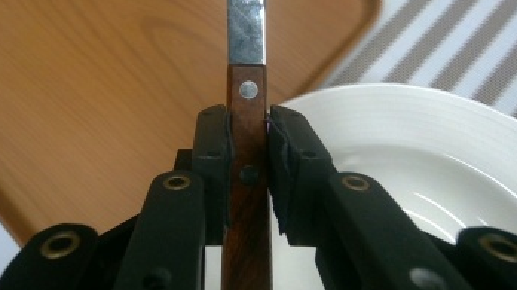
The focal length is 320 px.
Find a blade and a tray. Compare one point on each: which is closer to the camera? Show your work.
Blade: pixel (251, 24), depth ≈ 9.4 cm
Tray: pixel (69, 37), depth ≈ 21.9 cm
Comparison: 9.4 < 21.9
Closer to the camera: blade
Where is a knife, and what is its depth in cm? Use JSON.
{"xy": [245, 284], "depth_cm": 8.7}
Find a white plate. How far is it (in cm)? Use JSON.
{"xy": [446, 150], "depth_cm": 15.7}
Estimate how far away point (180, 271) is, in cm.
4.9
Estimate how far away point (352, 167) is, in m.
0.166
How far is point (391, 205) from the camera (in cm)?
6.4
